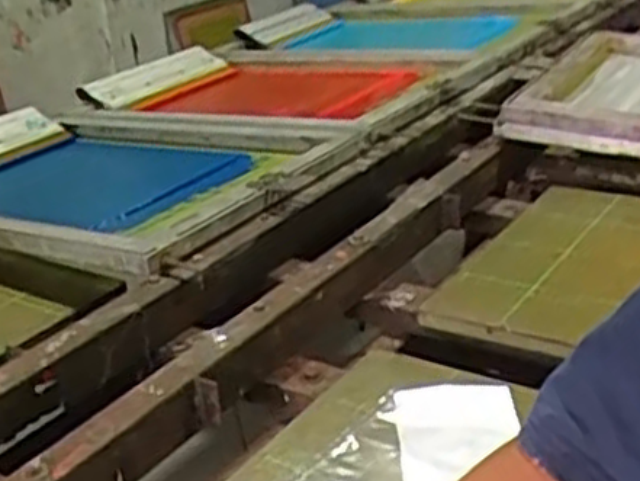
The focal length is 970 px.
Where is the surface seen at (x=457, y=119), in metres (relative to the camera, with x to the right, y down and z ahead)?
(0.213, -0.187, 1.512)

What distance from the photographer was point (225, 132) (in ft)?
4.90

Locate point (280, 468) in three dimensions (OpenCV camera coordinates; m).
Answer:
(-0.032, 0.187, 0.794)

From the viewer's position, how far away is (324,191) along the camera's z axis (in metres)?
1.26

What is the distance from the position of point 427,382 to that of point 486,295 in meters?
0.18

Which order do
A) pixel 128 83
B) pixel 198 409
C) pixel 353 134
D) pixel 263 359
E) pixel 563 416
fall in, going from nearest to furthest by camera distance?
1. pixel 563 416
2. pixel 198 409
3. pixel 263 359
4. pixel 353 134
5. pixel 128 83

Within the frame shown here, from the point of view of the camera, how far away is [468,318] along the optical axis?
1014 millimetres

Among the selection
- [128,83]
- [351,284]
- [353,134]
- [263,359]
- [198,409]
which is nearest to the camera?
[198,409]

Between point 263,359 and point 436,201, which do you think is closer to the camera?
point 263,359

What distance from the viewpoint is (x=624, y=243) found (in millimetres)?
1162

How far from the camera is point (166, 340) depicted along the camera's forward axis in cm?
101.8

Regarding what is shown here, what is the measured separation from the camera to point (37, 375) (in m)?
0.89

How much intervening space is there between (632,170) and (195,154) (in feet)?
2.07

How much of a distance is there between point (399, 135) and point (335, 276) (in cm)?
43.7

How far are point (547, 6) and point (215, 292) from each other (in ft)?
4.61

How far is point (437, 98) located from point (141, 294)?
717 mm

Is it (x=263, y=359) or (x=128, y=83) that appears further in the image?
(x=128, y=83)

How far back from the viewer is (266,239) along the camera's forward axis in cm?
114.9

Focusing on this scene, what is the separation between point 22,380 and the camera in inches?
34.40

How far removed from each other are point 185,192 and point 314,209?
191 mm

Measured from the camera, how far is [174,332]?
1.03 metres

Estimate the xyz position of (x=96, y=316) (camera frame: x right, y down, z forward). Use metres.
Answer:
(-0.227, 0.077, 0.974)

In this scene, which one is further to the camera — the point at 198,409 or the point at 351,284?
the point at 351,284
